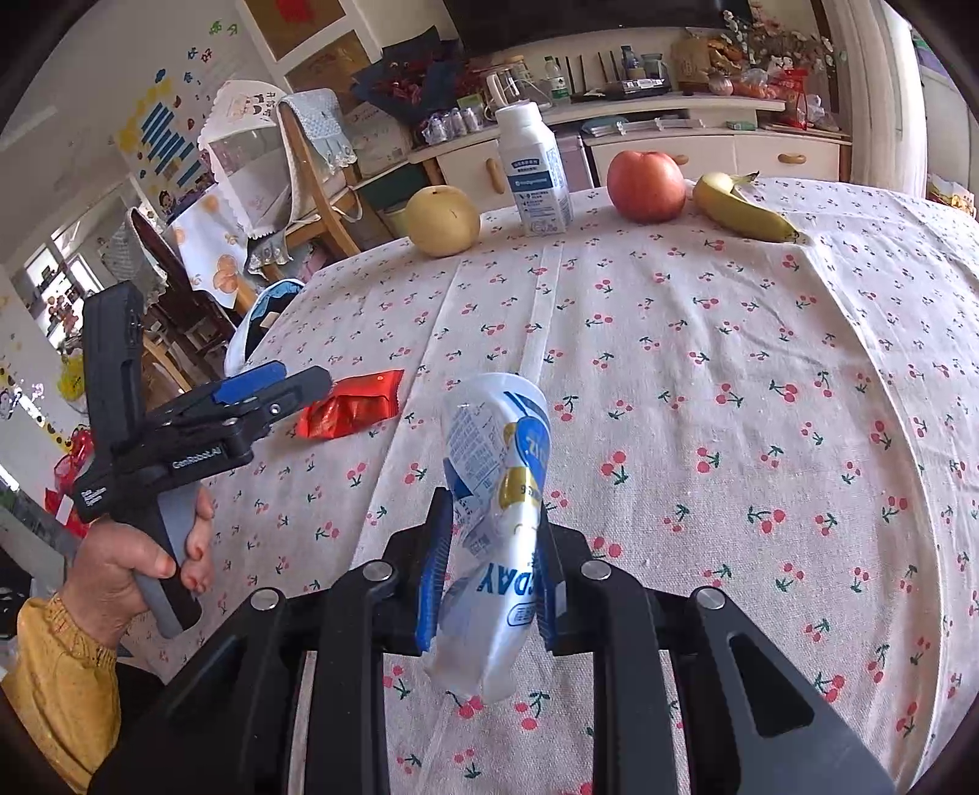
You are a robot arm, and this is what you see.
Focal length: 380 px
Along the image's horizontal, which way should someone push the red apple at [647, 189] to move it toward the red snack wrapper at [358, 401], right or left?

left

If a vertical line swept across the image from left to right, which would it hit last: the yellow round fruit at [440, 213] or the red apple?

the red apple

